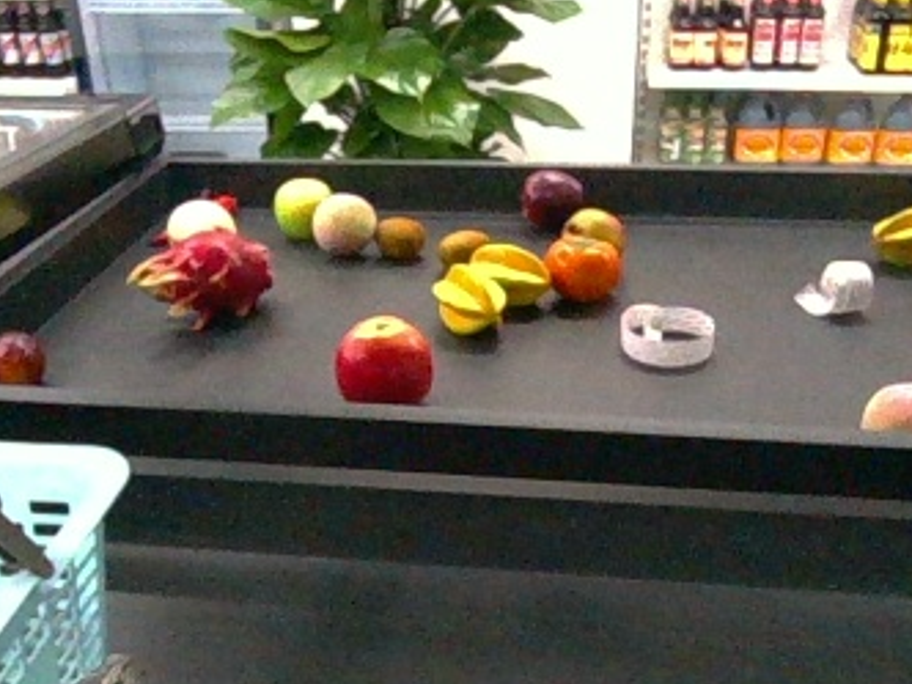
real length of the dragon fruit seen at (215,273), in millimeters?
Roughly 135 mm
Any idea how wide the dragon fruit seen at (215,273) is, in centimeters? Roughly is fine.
Roughly 9 cm
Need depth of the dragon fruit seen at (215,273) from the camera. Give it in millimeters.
Roughly 1211 mm
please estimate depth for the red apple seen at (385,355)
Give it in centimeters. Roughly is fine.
Roughly 104 cm
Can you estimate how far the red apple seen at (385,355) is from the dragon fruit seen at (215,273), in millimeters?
Roughly 288 mm
